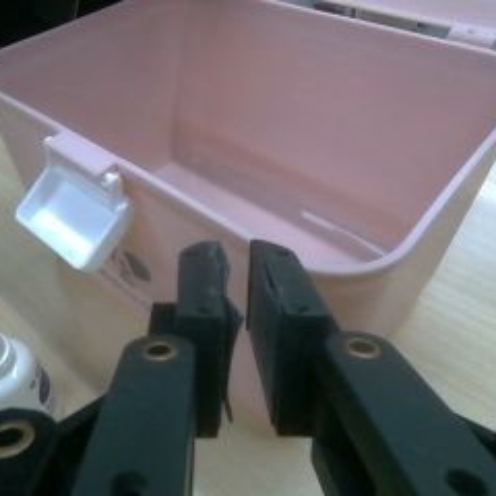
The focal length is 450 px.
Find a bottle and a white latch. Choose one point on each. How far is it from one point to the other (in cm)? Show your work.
Bottle: pixel (7, 381), depth: about 18.1 cm
White latch: pixel (75, 211), depth: about 17.0 cm
Offset in the image plane: about 7.4 cm
Depth offset = 18.1 - 17.0 = 1.1 cm
Total distance = sqrt(offset in the image plane^2 + depth offset^2) = sqrt(7.4^2 + 1.1^2) = 7.5 cm
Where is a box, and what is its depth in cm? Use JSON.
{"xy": [232, 120], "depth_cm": 32.8}
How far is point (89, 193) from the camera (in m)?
0.171
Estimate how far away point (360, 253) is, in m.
0.286
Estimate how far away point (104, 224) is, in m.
0.166
